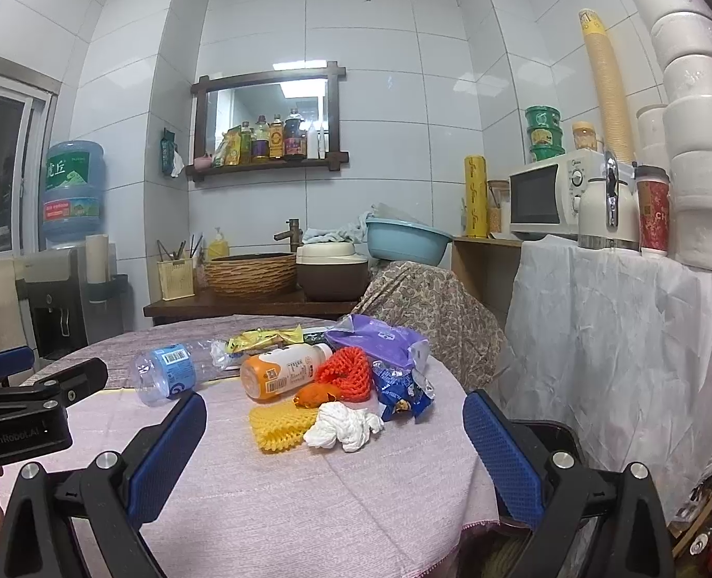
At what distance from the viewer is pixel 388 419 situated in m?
0.36

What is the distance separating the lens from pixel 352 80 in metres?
1.32

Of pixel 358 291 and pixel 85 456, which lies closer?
pixel 85 456

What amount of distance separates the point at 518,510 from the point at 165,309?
3.922 ft

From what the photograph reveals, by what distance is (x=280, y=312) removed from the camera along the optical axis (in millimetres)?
1009

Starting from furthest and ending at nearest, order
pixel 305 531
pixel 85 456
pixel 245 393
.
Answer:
pixel 245 393 > pixel 85 456 > pixel 305 531

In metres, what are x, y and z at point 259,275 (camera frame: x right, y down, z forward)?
(-0.323, -0.048, 1.044)

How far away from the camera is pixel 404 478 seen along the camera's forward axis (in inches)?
10.28

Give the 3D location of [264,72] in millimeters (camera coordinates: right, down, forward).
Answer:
(-425, -1064, 1247)

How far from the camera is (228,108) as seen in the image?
4.312ft

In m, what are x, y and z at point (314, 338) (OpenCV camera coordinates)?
(-0.071, 0.085, 0.538)

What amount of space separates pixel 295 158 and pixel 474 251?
3.058 feet

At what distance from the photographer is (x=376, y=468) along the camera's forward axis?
0.28 meters

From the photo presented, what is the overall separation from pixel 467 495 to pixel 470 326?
88.4cm

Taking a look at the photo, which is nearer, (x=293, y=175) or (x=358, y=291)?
(x=358, y=291)

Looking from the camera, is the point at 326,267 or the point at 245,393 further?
the point at 326,267

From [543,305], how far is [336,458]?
66.7cm

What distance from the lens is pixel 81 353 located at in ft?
1.60

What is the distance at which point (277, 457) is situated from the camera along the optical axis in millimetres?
288

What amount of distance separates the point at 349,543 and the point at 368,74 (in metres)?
1.70

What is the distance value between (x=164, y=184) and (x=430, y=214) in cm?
120.3

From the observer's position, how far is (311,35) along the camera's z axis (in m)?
1.26

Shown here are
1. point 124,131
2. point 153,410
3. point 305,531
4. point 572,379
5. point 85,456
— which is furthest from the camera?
point 124,131
